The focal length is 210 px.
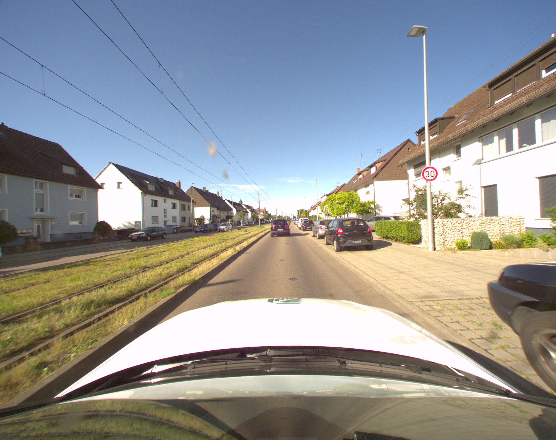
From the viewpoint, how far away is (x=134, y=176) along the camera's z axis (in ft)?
116

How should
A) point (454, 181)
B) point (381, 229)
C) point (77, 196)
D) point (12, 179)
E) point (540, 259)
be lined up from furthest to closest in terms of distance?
point (77, 196)
point (12, 179)
point (454, 181)
point (381, 229)
point (540, 259)

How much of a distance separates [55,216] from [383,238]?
29902 millimetres

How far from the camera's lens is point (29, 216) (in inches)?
733

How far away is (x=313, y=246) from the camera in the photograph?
37.6 feet

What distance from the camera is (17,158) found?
1902cm

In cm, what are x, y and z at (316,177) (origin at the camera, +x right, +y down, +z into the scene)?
(619, -726, 3764)

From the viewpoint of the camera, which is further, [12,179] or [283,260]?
[12,179]

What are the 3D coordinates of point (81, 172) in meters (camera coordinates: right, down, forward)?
(-24.01, -5.47, 24.91)

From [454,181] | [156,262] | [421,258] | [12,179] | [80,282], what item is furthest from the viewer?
[12,179]

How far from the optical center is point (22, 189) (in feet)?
59.8

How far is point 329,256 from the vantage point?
8.37 metres

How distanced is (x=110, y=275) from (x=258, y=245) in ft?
24.4

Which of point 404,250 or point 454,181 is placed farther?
point 454,181

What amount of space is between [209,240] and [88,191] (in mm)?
19152

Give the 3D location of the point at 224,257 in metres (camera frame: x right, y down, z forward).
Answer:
(-2.26, 1.50, 8.20)

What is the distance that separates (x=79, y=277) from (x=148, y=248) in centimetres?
708

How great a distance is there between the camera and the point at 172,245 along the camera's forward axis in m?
13.8

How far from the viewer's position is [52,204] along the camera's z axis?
20436 millimetres

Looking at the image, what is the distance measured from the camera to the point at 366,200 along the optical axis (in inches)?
1208

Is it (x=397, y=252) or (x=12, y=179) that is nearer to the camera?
(x=397, y=252)

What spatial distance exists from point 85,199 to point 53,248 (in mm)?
11232

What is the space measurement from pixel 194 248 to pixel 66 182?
20.9m
